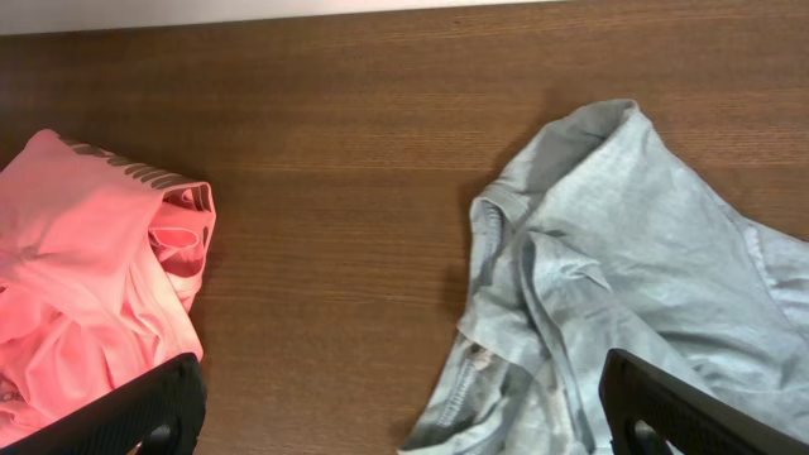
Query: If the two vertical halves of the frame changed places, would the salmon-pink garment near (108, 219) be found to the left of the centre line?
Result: no
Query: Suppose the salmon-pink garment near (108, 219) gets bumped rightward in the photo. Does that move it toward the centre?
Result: yes
